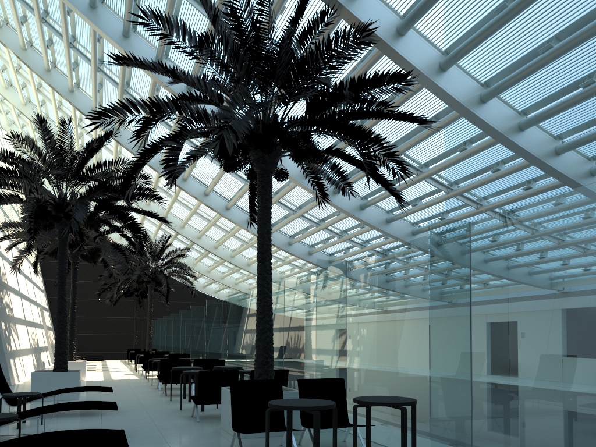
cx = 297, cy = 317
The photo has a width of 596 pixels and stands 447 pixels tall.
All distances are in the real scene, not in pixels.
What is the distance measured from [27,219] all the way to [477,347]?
9.62 meters

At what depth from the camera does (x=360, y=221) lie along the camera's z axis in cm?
1515

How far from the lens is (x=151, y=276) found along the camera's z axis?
25465 mm

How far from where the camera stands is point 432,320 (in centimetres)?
506

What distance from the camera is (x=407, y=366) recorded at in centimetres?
630

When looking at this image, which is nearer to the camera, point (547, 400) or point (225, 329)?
point (547, 400)

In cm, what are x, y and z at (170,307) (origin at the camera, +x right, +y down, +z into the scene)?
(-937, -80, 3721)

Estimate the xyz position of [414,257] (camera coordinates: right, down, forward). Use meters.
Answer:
(1.42, -0.74, 6.22)

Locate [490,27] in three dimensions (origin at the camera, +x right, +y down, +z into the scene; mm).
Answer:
(2889, -4359, 7620)

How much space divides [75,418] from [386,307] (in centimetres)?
589

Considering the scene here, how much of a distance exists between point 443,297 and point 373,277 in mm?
2083

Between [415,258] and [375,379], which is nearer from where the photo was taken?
[415,258]

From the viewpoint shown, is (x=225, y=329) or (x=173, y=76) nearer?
(x=173, y=76)

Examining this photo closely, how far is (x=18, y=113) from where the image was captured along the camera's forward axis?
2549 cm

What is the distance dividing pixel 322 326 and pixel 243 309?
5.72 m

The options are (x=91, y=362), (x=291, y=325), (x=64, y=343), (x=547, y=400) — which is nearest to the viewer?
(x=547, y=400)

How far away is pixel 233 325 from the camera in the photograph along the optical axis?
42.8 ft

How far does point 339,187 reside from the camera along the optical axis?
10.1m

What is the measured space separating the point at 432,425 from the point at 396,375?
1554 millimetres

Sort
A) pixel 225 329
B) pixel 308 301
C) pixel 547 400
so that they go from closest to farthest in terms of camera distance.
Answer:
1. pixel 547 400
2. pixel 308 301
3. pixel 225 329

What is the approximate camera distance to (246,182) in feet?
55.8

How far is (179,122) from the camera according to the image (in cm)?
1524

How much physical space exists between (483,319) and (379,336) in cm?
202
